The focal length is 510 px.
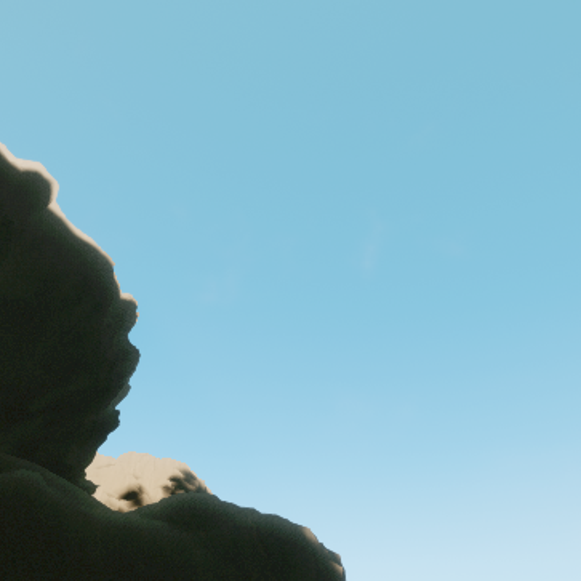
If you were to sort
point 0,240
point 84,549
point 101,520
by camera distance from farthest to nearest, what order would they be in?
1. point 0,240
2. point 101,520
3. point 84,549

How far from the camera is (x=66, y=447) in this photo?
3234 cm

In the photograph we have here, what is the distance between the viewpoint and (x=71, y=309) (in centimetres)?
3405

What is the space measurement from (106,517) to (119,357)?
16044mm

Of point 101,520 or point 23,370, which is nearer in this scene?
point 101,520

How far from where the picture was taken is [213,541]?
2400 centimetres

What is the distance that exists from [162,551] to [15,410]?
13.1m

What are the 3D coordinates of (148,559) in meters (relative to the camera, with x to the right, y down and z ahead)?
(-5.89, 11.23, 21.16)

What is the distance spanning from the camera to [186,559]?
21529 mm

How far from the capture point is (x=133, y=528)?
22961mm

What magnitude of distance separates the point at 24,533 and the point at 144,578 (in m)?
4.94

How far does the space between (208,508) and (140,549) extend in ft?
21.4

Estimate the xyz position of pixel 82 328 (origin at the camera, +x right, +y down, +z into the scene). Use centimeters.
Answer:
(-1388, 267, 3454)

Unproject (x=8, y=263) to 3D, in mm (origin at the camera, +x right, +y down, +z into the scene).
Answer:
(-17151, -1570, 31688)

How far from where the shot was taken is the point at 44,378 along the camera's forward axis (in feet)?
103

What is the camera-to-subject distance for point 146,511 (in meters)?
29.0

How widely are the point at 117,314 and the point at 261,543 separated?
81.7 feet

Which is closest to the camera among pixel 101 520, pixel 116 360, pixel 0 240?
pixel 101 520

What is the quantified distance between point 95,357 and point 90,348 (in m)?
0.73

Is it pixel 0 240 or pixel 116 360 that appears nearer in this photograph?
pixel 0 240

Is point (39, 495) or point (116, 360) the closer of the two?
point (39, 495)

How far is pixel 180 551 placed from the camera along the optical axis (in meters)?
22.3

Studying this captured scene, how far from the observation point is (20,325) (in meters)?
30.8
